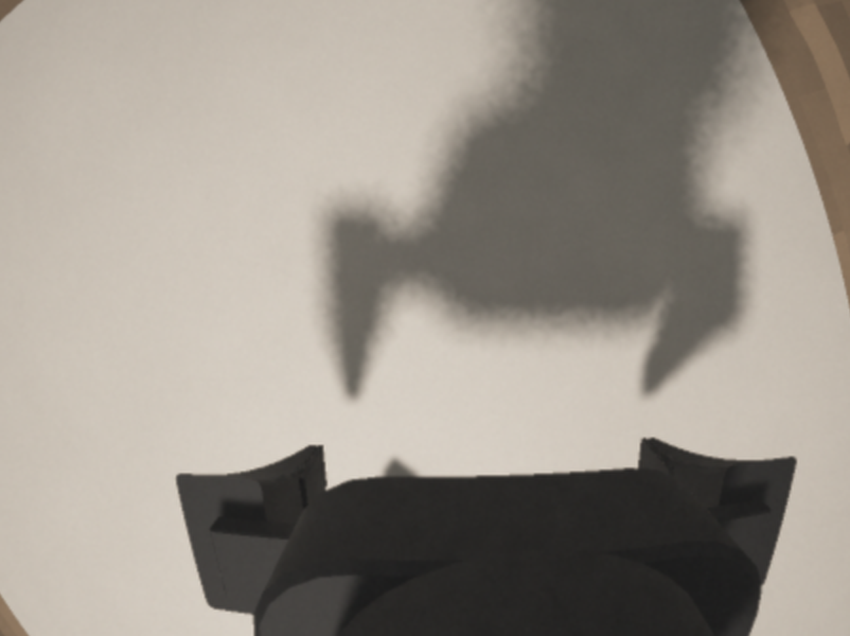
In image space from the wrist cam, does the gripper go up or down toward pixel (483, 72)?
Up

how far left-right is pixel (82, 440) relative to the hand
Use centimetres.
Left by 16.1 cm

If I'm looking through this camera, how far away is pixel (483, 72)? Use centimetres.
Roughly 15.4 cm

How far should the end effector advance along its axis to be level with pixel (82, 440)? Use centimetres.
Roughly 2.6 cm

